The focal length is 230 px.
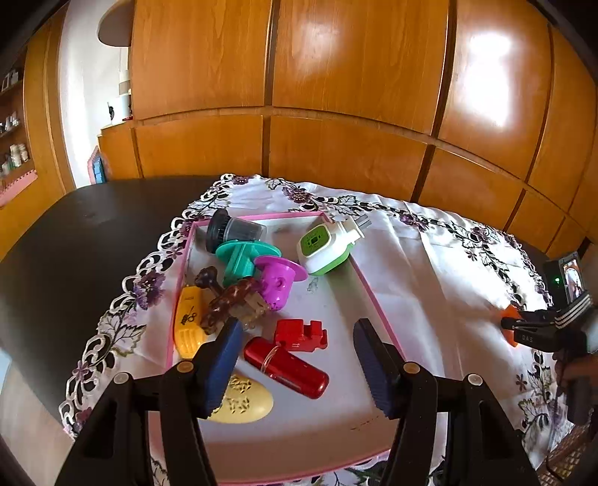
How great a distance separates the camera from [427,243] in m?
0.36

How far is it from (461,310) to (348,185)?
386 mm

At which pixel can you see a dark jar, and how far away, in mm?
(232, 232), 260 mm

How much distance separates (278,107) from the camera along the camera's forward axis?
420 millimetres

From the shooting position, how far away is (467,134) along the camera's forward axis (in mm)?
381

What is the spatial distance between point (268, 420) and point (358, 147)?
52.0 centimetres

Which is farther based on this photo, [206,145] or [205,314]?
[206,145]

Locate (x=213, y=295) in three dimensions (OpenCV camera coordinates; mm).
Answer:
(-79, 32, 205)

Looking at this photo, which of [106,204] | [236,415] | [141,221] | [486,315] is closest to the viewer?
[236,415]

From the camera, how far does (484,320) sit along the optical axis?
9.60 inches

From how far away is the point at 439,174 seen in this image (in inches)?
18.45

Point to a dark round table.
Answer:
(75, 239)

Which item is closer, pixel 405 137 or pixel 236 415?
pixel 236 415

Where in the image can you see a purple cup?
(279, 280)

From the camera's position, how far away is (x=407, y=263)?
0.31 metres

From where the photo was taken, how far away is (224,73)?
1.183ft

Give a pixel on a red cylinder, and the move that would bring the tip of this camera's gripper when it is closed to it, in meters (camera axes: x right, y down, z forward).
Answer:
(288, 368), offset (-0.007, 0.048, 0.034)

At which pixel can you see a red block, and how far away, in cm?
(301, 334), 18.4 cm

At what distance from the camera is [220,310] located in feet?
0.55

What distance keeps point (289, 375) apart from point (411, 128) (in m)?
0.53

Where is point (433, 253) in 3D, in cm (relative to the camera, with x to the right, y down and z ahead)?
(23.2, -1.4, 34.2)

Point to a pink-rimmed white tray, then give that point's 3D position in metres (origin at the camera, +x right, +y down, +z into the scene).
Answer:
(346, 311), at (0.053, 0.054, 0.237)

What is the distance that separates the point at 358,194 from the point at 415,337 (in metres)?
0.34
